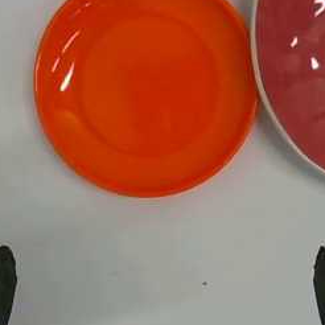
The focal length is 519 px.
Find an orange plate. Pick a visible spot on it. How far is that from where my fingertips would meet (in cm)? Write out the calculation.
Where the fingertips would meet: pixel (162, 262), depth ≈ 14.9 cm
Orange plate: pixel (144, 81), depth ≈ 35.2 cm
Forward = object depth − fingertip depth = 35.2 − 14.9 = 20.3 cm
Right of the fingertips ≈ -2.1 cm
Down from the fingertips ≈ -9.8 cm
Distance = √(forward² + right² + down²) = √(20.3² + (-2.1)² + (-9.8)²) = 22.6 cm
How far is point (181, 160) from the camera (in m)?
0.354
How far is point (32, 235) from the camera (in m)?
0.379
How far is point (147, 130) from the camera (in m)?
0.355
